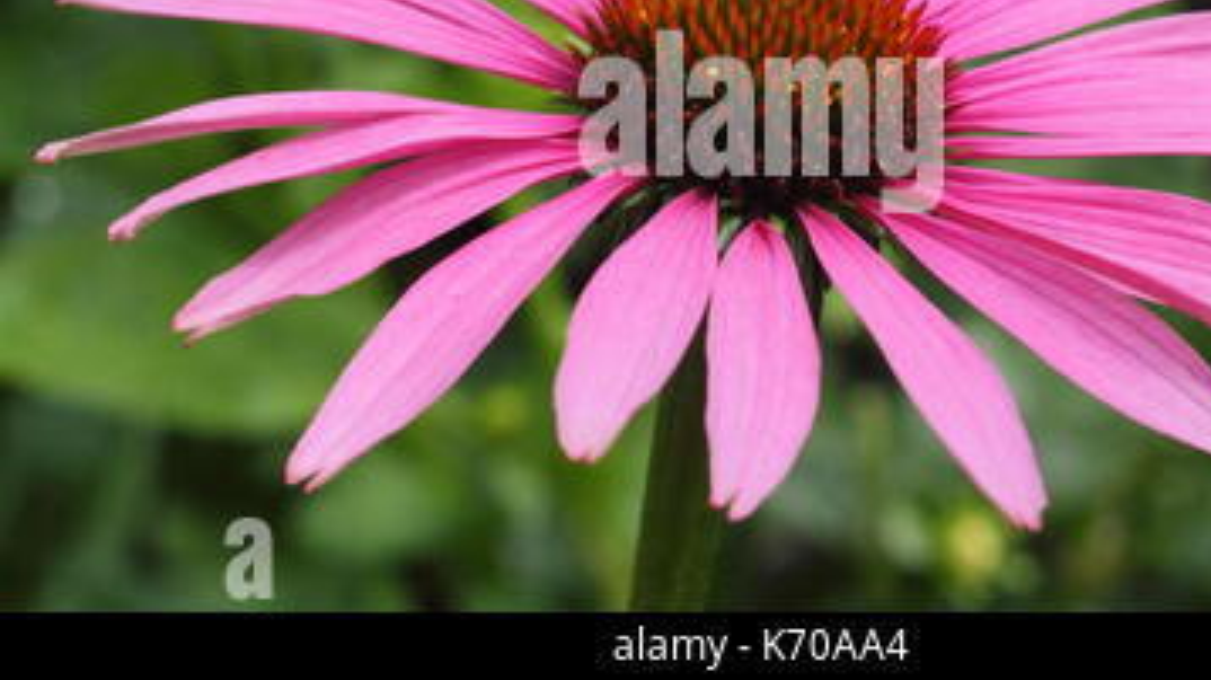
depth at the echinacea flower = 0.212 m
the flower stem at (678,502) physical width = 0.006 m
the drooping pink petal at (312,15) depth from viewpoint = 0.214 m
